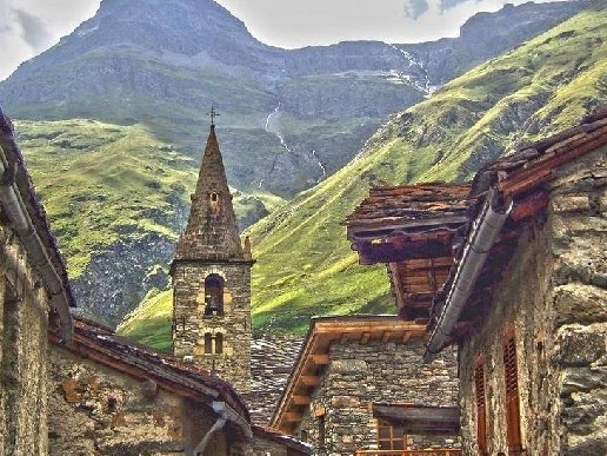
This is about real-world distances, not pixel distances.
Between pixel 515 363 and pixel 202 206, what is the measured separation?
117 feet

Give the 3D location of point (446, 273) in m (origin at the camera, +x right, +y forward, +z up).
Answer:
(1.80, 12.70, -0.58)

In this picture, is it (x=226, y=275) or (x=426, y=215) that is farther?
(x=226, y=275)

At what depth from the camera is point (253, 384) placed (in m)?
37.3

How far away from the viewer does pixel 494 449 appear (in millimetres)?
11138

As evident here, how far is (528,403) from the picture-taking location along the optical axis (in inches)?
344

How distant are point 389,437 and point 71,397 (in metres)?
10.8

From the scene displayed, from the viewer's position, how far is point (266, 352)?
40.5 metres

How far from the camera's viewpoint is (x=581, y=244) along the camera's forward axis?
24.8 feet

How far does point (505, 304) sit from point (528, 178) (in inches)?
106

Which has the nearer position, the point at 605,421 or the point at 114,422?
the point at 605,421

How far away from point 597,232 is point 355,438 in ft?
52.0

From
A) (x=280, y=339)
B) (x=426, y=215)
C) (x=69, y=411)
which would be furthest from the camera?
(x=280, y=339)

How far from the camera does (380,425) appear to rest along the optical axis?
74.8 ft

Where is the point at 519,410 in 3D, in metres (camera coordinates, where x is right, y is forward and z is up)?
(1.97, 9.26, -1.67)

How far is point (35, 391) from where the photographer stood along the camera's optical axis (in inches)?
462

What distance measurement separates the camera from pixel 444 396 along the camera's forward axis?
892 inches

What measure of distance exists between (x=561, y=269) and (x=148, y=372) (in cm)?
736

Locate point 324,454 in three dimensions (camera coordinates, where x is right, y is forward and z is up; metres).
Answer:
(0.47, 23.04, -5.13)

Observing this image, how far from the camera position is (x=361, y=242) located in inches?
452

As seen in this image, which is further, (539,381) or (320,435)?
(320,435)

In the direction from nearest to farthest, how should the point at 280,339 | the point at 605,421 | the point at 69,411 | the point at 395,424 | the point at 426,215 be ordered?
the point at 605,421 < the point at 426,215 < the point at 69,411 < the point at 395,424 < the point at 280,339

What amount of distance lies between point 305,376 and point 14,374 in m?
14.2
